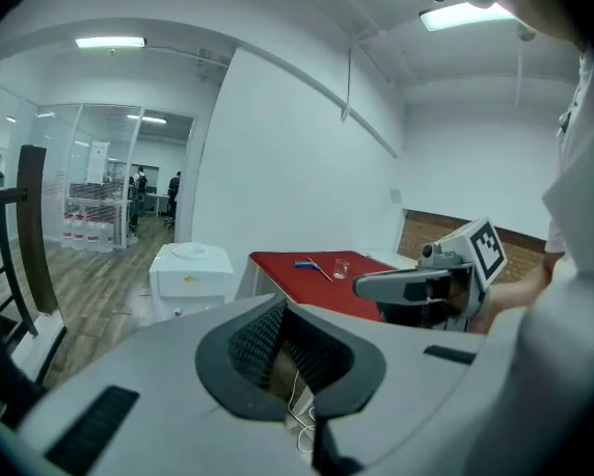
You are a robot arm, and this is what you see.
**How far back from the lens is the dispenser at column 190, row 278 (cm)? Leave out the unit.**
46.3

**distance from camera to the spot at pixel column 388, row 202 (cm)? Leave out the unit.**
199.7

**Tell me the distance between the camera and the spot at pixel column 382, row 131. Answer in cm. Leave out the unit.**
154.0

**Measure how far the dispenser at column 190, row 278 and the spot at pixel column 336, row 335 are from each other. Answer in cm. Leave out the unit.**
55.6

